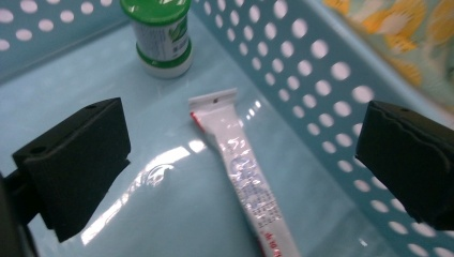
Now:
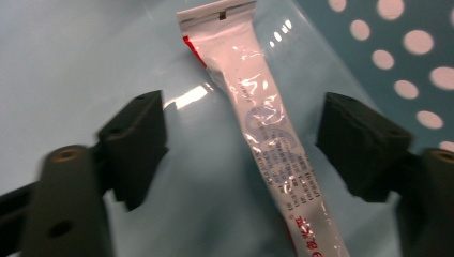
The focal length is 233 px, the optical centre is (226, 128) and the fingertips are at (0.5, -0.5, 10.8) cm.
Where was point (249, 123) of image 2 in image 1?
[232, 168]
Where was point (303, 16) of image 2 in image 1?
[266, 101]
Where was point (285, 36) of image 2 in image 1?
[255, 113]
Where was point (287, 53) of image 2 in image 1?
[257, 123]
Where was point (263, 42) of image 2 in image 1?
[241, 116]
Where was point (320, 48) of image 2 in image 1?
[279, 121]
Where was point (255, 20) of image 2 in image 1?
[236, 103]
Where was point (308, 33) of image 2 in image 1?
[271, 112]
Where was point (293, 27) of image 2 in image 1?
[261, 107]
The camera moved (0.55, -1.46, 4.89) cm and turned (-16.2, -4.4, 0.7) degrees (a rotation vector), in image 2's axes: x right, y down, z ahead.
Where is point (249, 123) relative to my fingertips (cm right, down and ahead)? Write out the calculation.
Match in image 1: (232, 168)
Lens distortion: small
Corrected for the turn = (232, 168) rotated by (16.2, 4.4, -0.7) degrees = (250, 101)
Parallax in y = 101 - 123 = -22 px
Pixels from centre = 101 - 128 = -27 px
Depth = (focal length · move down - pixels from centre · move ahead) / parallax = (233 · (-1.46) - (-27) · 4.89) / (-22) = (-340.18 - (-132.03)) / (-22) = -208.15 / (-22) = 9.5 cm
Right of the camera = (x - centre x) · depth / focal length = (249 - 226) · 9.5 / 233 = 0.9 cm
Down from the camera = (y - centre y) · depth / focal length = (123 - 128) · 9.5 / 233 = -0.2 cm
From the fingertips = (right, down, depth) - fingertips = (0.9, -0.2, 9.5) - (0.5, -0.5, 10.8) = (0.4, 0.3, -1.3) cm
Between the fingers? yes
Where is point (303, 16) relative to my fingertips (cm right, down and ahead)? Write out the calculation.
Match in image 1: (266, 101)
Lens distortion: small
Corrected for the turn = (266, 101) rotated by (16.2, 4.4, -0.7) degrees = (288, 28)
Parallax in x = 288 - 303 = -15 px
Pixels from centre = 288 - 226 = 62 px
Depth = (focal length · move right - pixels from centre · move ahead) / parallax = (233 · 0.55 - 62 · 4.89) / (-15) = (128.15 - 303.18) / (-15) = -175.03 / (-15) = 11.7 cm
Right of the camera = (x - centre x) · depth / focal length = (303 - 226) · 11.7 / 233 = 3.9 cm
Down from the camera = (y - centre y) · depth / focal length = (16 - 128) · 11.7 / 233 = -5.6 cm
From the fingertips = (right, down, depth) - fingertips = (3.9, -5.6, 11.7) - (0.5, -0.5, 10.8) = (3.4, -5.1, 0.9) cm
Between the fingers? no
